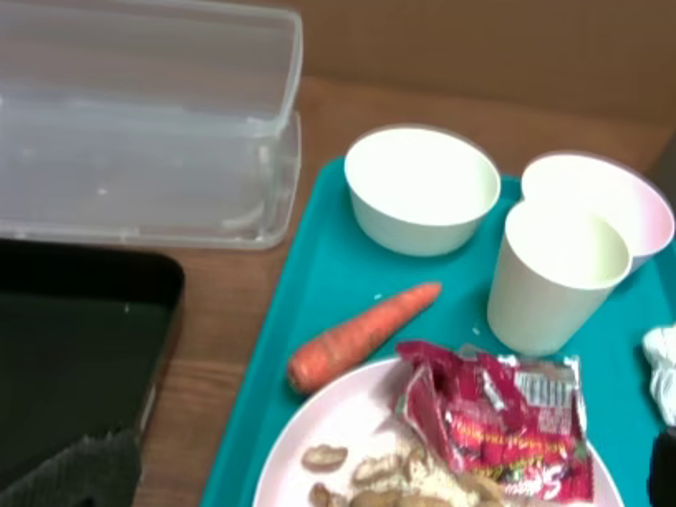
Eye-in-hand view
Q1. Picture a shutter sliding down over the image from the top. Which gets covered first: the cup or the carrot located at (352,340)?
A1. the cup

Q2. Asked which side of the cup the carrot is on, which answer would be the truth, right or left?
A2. left

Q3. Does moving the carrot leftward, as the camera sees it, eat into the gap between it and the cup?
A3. no

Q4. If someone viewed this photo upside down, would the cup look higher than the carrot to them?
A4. no

